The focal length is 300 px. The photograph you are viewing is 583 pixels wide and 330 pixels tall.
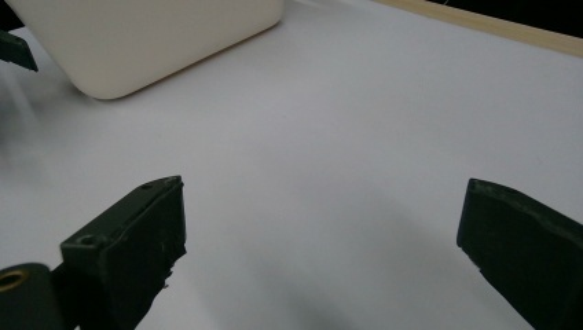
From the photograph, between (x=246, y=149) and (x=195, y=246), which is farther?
(x=246, y=149)

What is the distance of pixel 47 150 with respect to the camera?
0.246 meters

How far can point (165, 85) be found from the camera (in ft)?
0.972

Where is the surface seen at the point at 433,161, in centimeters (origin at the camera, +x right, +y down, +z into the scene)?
(9.9, -0.2, 20.6)

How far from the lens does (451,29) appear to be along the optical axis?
329 mm

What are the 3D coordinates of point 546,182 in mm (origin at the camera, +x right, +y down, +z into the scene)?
(161, 11, 187)

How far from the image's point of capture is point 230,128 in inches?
9.71

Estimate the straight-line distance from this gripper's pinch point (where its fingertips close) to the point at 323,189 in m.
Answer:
0.088

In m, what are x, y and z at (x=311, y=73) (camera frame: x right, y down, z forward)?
(0.020, -0.089, 0.292)

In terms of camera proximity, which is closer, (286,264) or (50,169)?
(286,264)

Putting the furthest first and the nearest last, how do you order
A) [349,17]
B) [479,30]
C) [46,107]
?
[349,17] > [479,30] > [46,107]

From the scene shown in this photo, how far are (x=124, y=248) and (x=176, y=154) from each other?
0.180 metres

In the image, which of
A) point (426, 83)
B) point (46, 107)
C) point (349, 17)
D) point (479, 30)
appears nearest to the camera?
point (426, 83)

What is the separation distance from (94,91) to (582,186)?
1.227ft

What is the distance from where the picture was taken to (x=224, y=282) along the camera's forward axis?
16.3 centimetres

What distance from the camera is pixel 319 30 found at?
0.351 metres

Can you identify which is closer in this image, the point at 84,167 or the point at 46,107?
the point at 84,167

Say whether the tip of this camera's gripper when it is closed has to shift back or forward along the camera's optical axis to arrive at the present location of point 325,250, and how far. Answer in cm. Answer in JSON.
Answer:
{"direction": "forward", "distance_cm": 5.8}

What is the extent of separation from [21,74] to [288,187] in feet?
1.129

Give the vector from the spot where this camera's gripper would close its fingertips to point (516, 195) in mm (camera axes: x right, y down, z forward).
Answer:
(48, 1, -37)

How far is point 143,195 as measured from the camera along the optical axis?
0.077 metres

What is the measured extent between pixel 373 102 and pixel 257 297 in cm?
17.9

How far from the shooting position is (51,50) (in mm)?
239

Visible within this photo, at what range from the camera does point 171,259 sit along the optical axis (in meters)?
0.079

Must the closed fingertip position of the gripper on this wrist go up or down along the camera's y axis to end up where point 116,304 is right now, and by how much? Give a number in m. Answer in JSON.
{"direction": "down", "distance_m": 0.022}

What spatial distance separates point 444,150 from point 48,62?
42.5 cm
